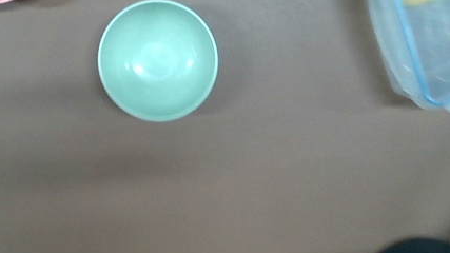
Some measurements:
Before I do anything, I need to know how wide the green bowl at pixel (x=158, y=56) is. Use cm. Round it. Around 14 centimetres across.
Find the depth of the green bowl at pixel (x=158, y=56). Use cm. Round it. 50 centimetres.
